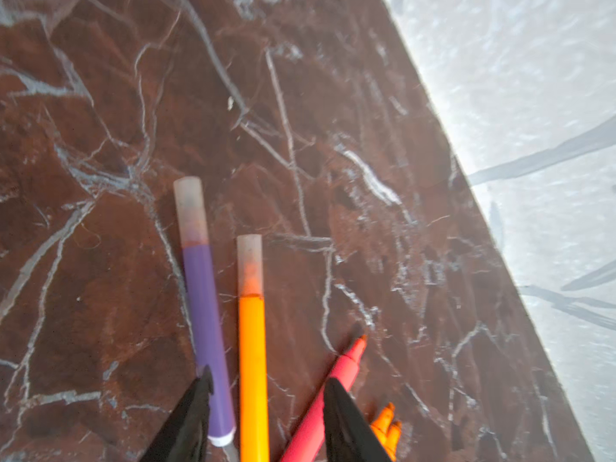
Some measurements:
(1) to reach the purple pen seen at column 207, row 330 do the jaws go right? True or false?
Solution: False
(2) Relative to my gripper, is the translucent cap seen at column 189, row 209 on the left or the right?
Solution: Left
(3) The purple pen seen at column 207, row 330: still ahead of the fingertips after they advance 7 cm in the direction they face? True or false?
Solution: False
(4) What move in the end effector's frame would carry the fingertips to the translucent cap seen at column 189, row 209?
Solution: 4.1 cm left; 2.4 cm up; 8.9 cm forward
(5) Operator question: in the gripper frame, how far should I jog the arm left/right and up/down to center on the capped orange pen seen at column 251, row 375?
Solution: 0.7 cm left; 5.5 cm down
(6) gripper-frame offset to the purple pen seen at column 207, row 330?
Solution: 3.0 cm left; 2.6 cm down; 5.5 cm forward
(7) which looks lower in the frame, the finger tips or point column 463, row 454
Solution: Point column 463, row 454
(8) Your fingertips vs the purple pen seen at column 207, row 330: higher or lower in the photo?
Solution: Lower
